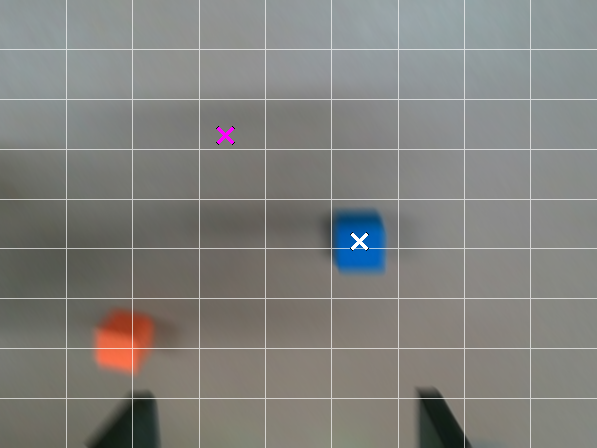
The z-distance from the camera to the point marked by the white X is 45 centimeters.
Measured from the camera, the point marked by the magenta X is 48 centimeters away.
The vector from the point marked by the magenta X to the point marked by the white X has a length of 18 centimeters.
